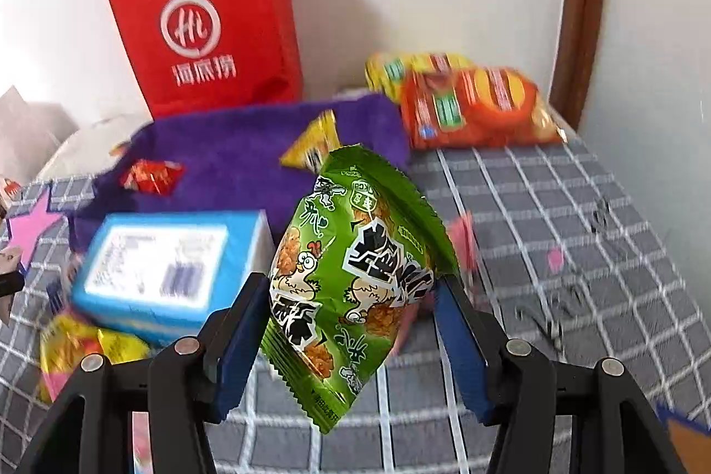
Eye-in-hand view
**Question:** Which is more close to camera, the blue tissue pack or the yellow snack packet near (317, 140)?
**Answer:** blue tissue pack

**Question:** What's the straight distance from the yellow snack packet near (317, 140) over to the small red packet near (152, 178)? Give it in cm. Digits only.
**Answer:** 19.8

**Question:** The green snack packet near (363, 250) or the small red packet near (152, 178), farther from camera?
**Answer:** small red packet

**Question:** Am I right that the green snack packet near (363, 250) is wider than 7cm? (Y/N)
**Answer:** N

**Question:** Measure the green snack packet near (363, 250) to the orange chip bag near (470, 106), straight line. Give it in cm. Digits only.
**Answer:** 31.7

